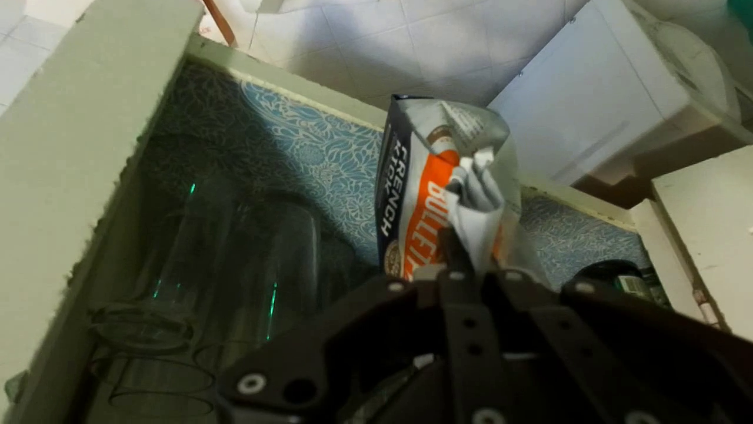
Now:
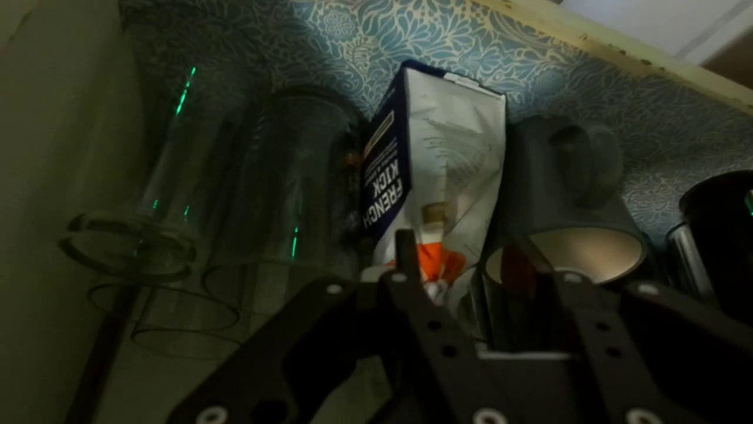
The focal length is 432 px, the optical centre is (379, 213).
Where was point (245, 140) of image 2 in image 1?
[230, 236]
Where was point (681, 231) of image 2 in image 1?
hidden
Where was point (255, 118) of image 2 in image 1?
[238, 217]
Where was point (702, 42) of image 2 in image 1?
[586, 157]
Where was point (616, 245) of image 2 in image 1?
hidden
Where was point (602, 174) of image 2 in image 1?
hidden
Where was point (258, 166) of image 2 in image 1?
[240, 258]
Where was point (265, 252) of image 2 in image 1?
[246, 332]
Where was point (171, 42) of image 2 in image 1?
[175, 158]
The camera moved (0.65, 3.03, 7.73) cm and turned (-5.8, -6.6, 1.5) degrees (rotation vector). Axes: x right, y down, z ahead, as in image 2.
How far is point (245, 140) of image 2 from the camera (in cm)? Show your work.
In image 1: (230, 236)
Lens distortion: small
With the camera's turn undone = (230, 236) rotated by (5.8, 6.6, -1.5) degrees = (284, 195)
Shift in y = 195 − 140 = 55 px
Pixels from centre = 195 − 213 = -18 px
Depth = (focal length × move down − pixels from centre × move ahead) / shift = (432 × 3.03 − (-18) × 7.73) / 55 = (1308.96 − (-139.14)) / 55 = 1448.1 / 55 = 26.3 cm
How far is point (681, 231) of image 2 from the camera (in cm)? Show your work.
In image 1: hidden, so can't triangulate
Depth ≈ 39.2 cm
